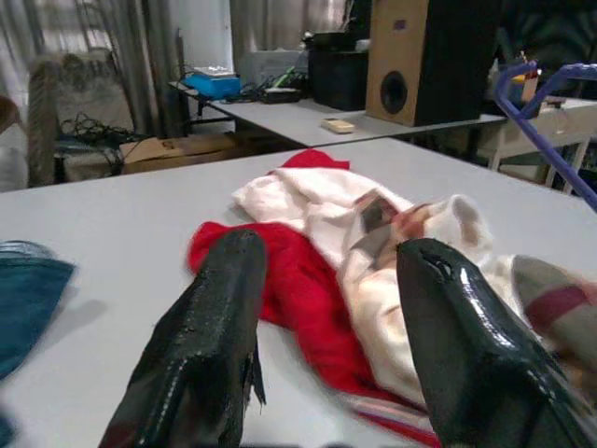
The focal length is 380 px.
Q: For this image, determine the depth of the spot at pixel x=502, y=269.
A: 28.5 cm.
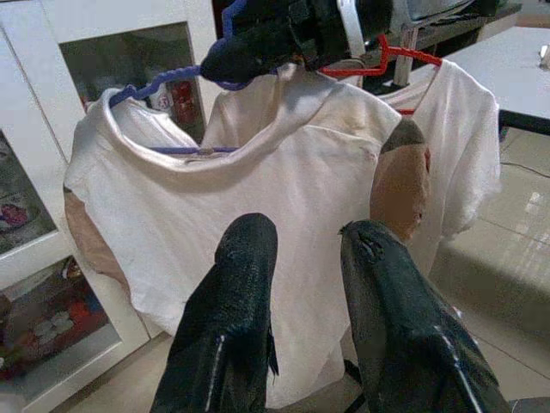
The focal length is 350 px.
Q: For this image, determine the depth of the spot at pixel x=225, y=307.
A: 6.4 cm.
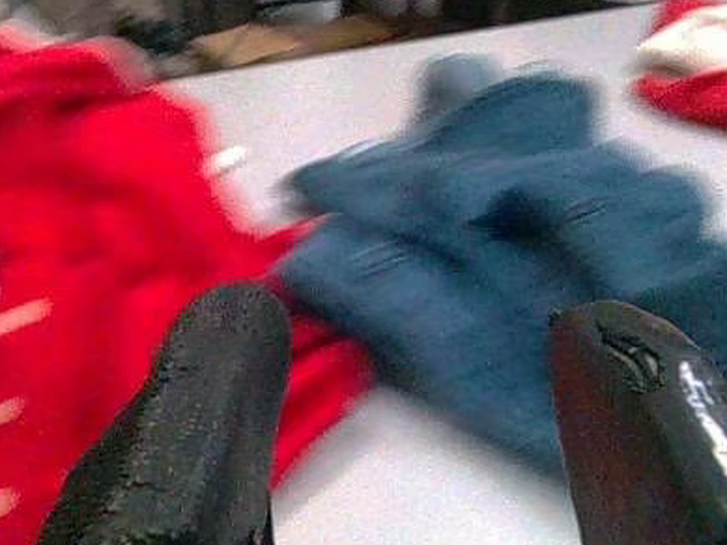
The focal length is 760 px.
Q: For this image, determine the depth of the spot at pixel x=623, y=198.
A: 32.9 cm.
